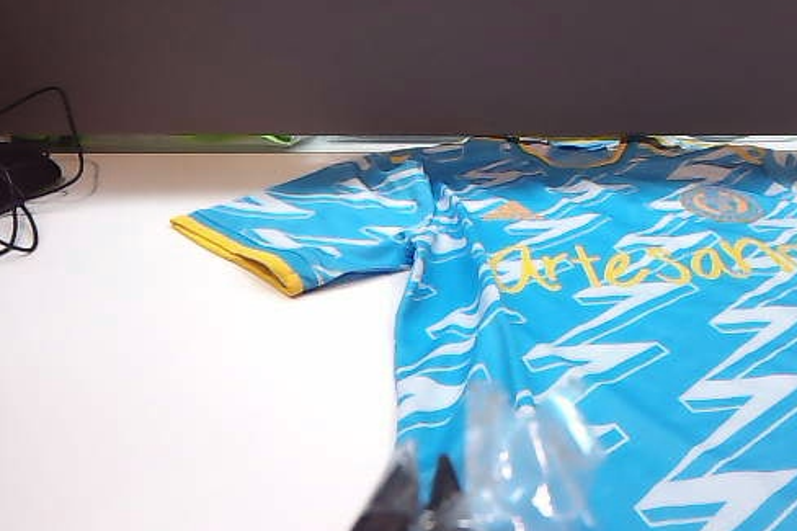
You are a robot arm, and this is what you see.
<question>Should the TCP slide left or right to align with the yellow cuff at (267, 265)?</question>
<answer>Left.</answer>
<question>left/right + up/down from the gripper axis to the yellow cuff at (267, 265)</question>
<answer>Left by 6.0 inches / down by 8.6 inches.</answer>
